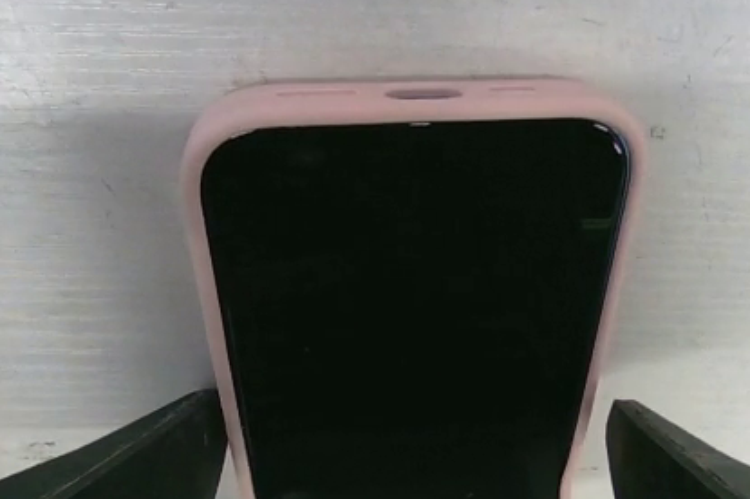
How far should the end effector advance along its axis to be level with the phone at <407, 241>? [meters] Return JSON. Answer: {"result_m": 0.006}
Depth to the pink case at <342, 103>, please. [meters] Return JSON. Answer: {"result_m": 0.108}
From the jaws, how far left or right is the pink case at <342, 103>? [meters] Return JSON. Count right as positive. Answer: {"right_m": -0.010}
Please check if the fingers are aligned to the phone at <407, 241> within 0.03 meters. Return JSON. Answer: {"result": false}
